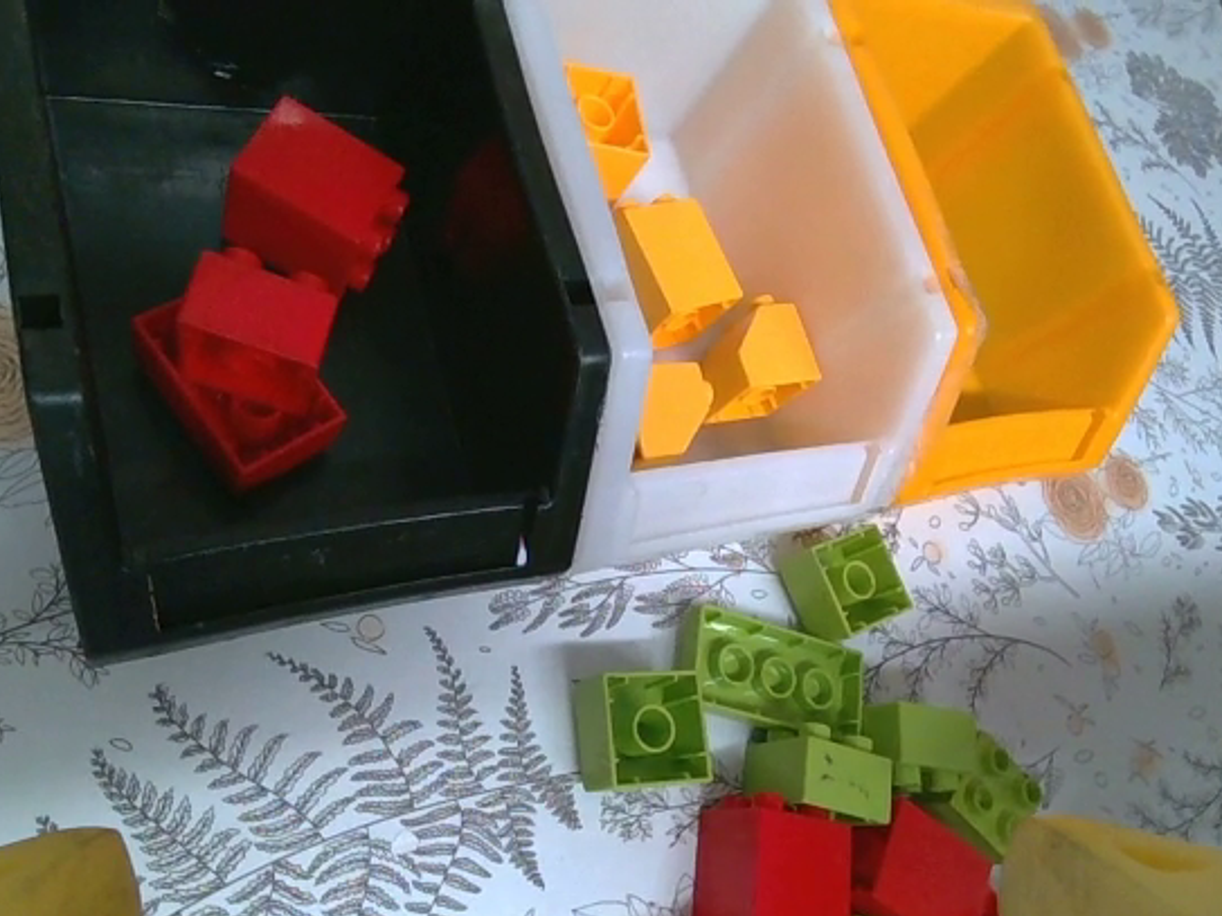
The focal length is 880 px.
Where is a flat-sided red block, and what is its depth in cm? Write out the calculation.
Location: (773, 865)
Endpoints: (695, 873), (850, 885)
Apparent size = sqrt((850 - 695)**2 + (885 - 873)**2) = 155 px
Actual size ~ 4.3 cm
Distance from the camera = focal length * actual size / apparent size = 880 * 4.3 / 155 = 24.4 cm
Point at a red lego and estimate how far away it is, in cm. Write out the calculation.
Location: (316, 201)
Endpoints: (240, 158), (387, 244)
Apparent size = sqrt((387 - 240)**2 + (244 - 158)**2) = 170 px
Actual size ~ 4.4 cm
Distance from the camera = focal length * actual size / apparent size = 880 * 4.4 / 170 = 22.8 cm
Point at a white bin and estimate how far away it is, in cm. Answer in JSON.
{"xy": [757, 113], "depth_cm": 30.3}
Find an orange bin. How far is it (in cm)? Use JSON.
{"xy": [1047, 271], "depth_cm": 34.4}
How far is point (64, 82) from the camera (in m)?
0.243
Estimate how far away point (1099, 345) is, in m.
0.331
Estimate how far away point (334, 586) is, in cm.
20.9
